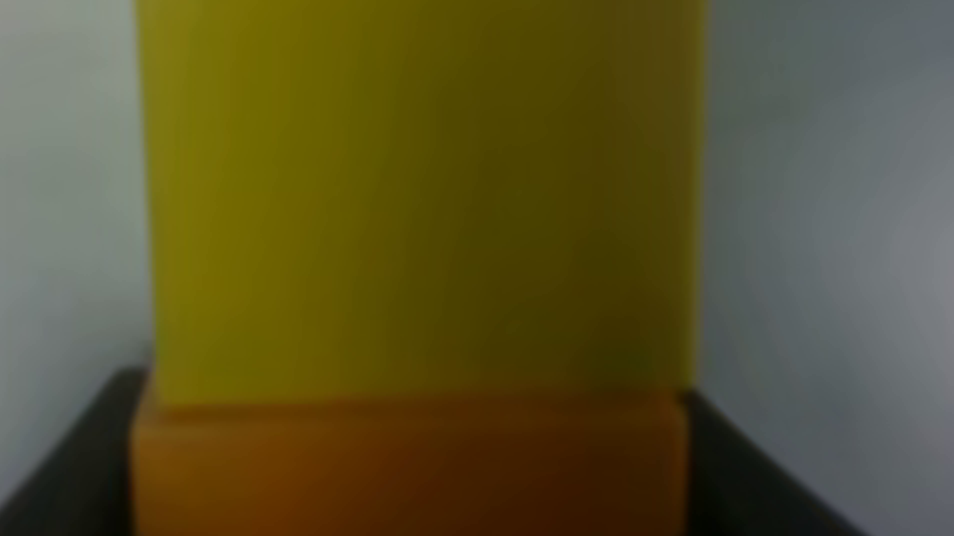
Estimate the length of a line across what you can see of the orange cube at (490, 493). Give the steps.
Physical size: about 4.4 cm
Edge pixels: (133, 493), (687, 493)
Size in pixels = 687 - 133 = 554 px
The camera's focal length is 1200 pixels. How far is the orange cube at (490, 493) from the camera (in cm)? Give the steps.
Distance from the camera = focal length * physical size / size in pixels = 1200 * 4.4 / 554 = 9.5 cm
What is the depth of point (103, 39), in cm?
12.0
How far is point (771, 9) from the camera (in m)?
0.125
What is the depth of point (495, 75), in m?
0.095
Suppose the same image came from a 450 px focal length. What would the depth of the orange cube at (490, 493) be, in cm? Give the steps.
Distance from the camera = focal length * physical size / size in pixels = 450 * 4.4 / 554 = 3.6 cm
